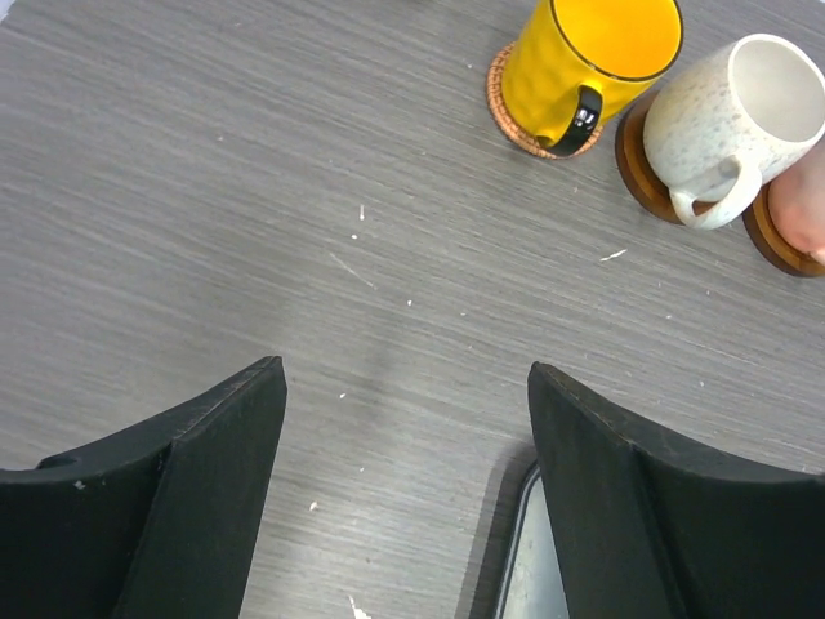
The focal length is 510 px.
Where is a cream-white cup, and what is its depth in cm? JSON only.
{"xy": [740, 116], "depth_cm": 29.6}
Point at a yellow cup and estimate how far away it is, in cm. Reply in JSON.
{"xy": [569, 99], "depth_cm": 30.5}
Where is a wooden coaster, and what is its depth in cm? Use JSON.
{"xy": [505, 121], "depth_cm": 36.4}
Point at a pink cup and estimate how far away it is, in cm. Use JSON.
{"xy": [797, 190], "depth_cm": 37.0}
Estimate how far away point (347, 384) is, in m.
0.309
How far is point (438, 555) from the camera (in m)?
0.303
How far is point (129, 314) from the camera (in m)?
0.288
